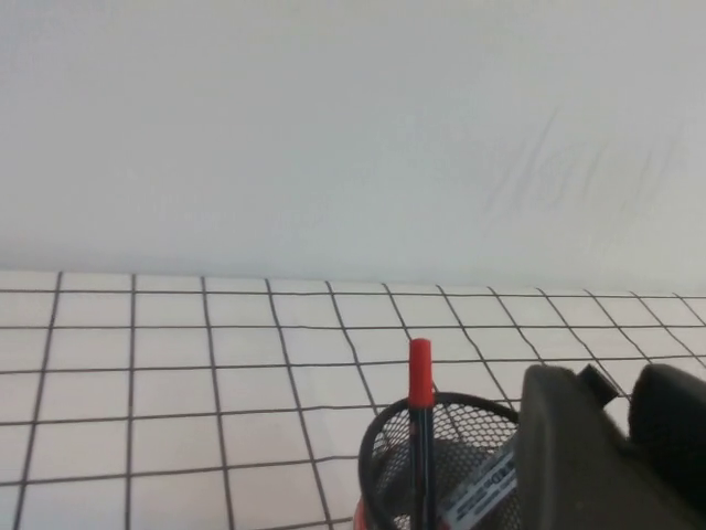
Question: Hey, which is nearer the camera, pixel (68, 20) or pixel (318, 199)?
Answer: pixel (68, 20)

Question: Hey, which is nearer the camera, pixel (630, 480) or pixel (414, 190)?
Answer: pixel (630, 480)

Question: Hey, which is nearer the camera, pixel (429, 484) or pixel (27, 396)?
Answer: pixel (429, 484)

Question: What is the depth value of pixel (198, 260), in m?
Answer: 0.508

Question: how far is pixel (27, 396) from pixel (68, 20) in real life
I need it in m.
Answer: 0.221

